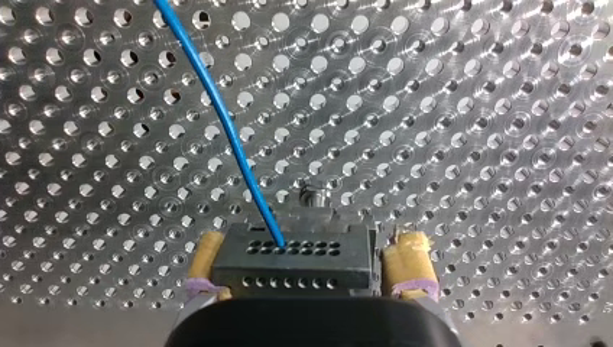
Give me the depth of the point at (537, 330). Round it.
approximately 12 inches

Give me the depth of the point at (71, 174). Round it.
approximately 10 inches

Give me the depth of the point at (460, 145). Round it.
approximately 10 inches

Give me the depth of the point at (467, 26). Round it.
approximately 9 inches

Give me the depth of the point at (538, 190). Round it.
approximately 10 inches

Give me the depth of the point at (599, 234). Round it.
approximately 11 inches

